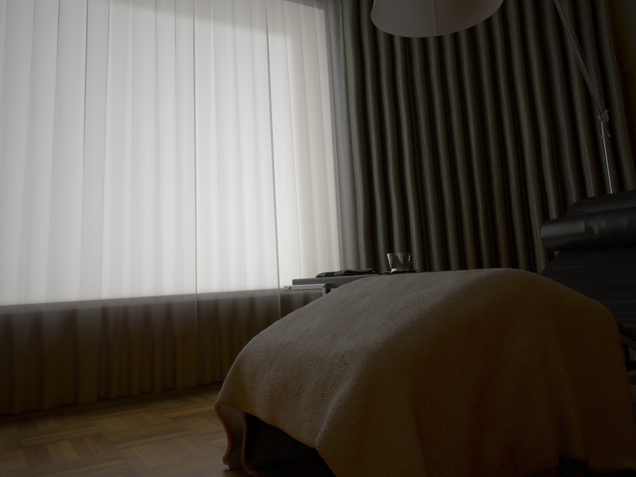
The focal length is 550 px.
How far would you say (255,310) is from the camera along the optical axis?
2.98 meters

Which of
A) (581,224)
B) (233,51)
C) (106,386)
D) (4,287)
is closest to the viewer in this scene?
(581,224)

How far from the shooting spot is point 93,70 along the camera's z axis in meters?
2.61

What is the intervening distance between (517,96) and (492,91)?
145mm

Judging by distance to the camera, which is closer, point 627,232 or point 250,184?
point 627,232

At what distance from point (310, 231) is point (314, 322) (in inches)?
68.3

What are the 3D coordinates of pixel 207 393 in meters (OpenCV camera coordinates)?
(-0.53, 0.74, 2.76)

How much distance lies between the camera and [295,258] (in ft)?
10.1

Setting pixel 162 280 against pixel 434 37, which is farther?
pixel 434 37

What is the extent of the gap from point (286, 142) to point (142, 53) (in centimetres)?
91

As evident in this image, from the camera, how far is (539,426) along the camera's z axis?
4.04ft

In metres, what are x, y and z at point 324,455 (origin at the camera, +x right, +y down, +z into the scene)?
(0.01, 0.39, 1.03)

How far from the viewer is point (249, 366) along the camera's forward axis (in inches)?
58.1

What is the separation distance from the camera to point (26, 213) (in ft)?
7.91

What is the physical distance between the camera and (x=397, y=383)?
42.5 inches

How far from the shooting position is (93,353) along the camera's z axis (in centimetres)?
251

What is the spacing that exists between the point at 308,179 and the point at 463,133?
93 centimetres

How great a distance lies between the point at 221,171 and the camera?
2.91 metres

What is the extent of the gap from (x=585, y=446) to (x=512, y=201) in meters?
2.05

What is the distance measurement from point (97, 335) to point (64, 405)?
1.35 feet

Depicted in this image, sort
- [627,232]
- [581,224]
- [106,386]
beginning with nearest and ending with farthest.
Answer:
[627,232] < [581,224] < [106,386]

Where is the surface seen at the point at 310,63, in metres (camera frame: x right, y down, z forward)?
(-0.04, -1.07, 3.31)
